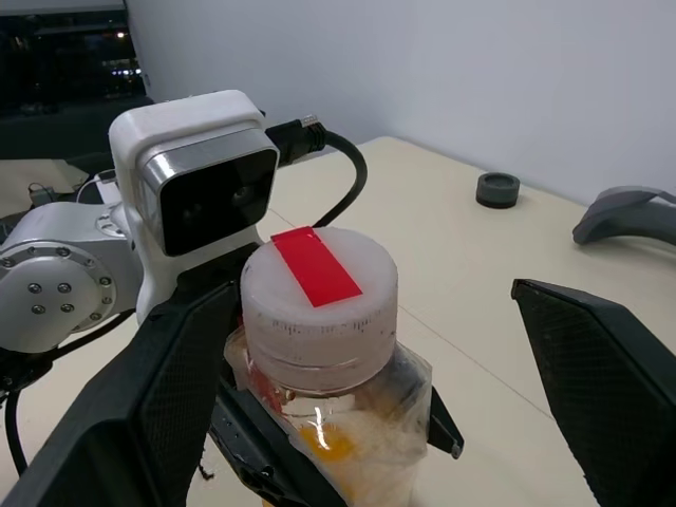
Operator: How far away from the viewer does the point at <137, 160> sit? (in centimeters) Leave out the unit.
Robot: 11.9
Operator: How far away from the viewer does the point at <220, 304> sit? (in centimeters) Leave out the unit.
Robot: 8.7
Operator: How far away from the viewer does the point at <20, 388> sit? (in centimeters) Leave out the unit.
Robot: 21.5
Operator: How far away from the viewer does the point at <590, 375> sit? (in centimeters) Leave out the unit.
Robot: 7.3
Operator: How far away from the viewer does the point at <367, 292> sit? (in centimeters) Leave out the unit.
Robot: 9.8
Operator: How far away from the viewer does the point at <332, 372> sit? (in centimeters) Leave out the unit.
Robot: 9.9
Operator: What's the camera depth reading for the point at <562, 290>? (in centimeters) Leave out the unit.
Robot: 8.7
